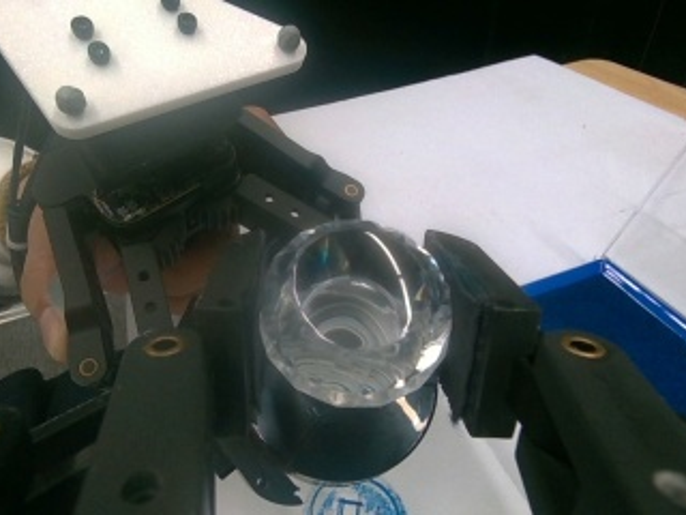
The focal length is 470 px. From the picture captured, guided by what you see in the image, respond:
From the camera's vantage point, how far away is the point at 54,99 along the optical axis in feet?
0.29

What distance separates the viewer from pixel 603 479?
0.05 metres

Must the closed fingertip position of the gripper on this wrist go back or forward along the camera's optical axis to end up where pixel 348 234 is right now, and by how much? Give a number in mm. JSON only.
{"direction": "back", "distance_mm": 20}

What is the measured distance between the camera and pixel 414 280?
9.1 cm

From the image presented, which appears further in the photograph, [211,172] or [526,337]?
[211,172]

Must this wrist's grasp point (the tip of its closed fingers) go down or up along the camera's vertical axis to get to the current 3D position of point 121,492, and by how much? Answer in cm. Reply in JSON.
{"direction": "down", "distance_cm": 1.8}

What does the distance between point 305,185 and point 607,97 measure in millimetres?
434

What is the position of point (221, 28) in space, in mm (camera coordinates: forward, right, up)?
(103, -27, 52)

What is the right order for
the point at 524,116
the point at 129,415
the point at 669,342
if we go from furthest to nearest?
the point at 524,116
the point at 669,342
the point at 129,415

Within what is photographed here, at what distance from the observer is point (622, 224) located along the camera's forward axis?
334 mm

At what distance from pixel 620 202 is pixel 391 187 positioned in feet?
0.54

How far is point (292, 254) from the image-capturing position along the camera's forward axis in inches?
3.59

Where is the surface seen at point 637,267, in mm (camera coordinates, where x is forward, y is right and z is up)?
(301, 181, -6)

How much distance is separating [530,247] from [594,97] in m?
0.26

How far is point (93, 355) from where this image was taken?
12.4 cm

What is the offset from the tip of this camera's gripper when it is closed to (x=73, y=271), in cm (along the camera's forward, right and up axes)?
(1.7, -7.9, 0.2)

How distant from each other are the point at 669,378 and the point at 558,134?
0.27 m

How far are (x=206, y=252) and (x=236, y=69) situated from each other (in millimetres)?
79

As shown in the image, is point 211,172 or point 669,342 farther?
point 669,342

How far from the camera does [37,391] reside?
29.9cm

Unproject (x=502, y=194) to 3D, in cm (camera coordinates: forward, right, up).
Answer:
(36.5, 12.1, 4.8)

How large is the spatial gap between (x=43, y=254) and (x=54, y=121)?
0.08m

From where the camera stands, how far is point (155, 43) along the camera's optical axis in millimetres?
97

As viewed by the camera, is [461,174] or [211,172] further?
[461,174]

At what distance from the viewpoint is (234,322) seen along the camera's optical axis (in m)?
0.07

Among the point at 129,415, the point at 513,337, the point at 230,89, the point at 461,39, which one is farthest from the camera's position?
the point at 461,39

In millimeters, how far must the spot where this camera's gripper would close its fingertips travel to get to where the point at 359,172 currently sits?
293
